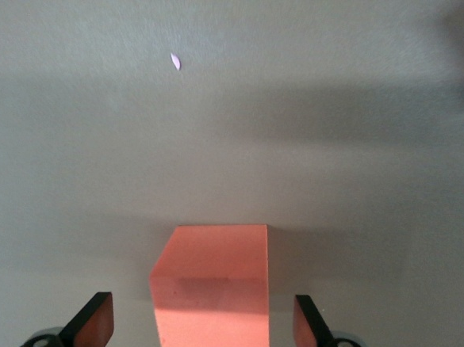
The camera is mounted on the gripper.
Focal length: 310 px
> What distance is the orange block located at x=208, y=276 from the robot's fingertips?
2.7 centimetres
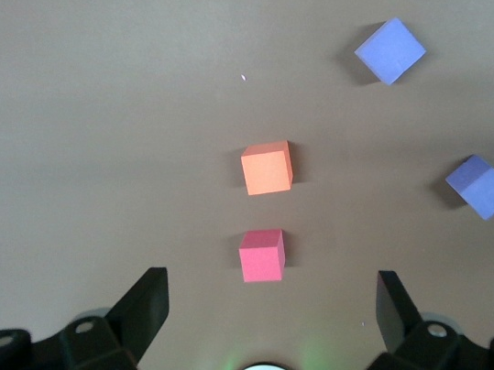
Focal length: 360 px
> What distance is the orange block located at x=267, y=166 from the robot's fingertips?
34.3 centimetres
